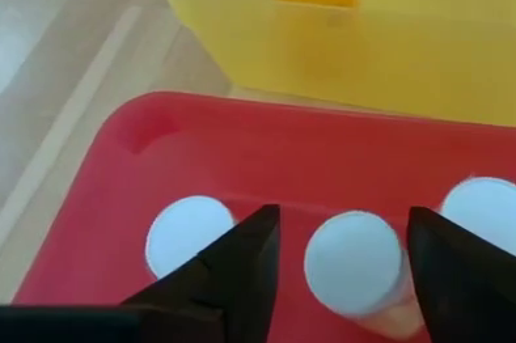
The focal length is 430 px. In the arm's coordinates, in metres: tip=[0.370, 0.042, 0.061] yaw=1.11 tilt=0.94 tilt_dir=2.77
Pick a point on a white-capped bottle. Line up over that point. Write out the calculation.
White-capped bottle: at (352, 262)
Spot straight below the gripper: (347, 230)
Gap right in the picture: about 0.002 m
Gap up in the picture: about -0.008 m
Picture right, in the arm's axes = (cos(yaw), sin(yaw)) = (cos(1.11), sin(1.11)) = (0.445, 0.896)
Picture up, in the arm's axes = (-sin(yaw), cos(yaw)) = (-0.896, 0.445)
Move = gap right * picture right + gap up * picture up = 0.002 * (0.445, 0.896) + (-0.008) * (-0.896, 0.445) = (0.008, -0.002) m
Target = tip + move = (0.370, 0.042) + (0.008, -0.002) = (0.378, 0.040) m
Length of the move = sqrt(0.008^2 + (-0.002)^2) = 0.008 m
Lined up before moving (within 0.02 m)? 0.008 < 0.02, so yes
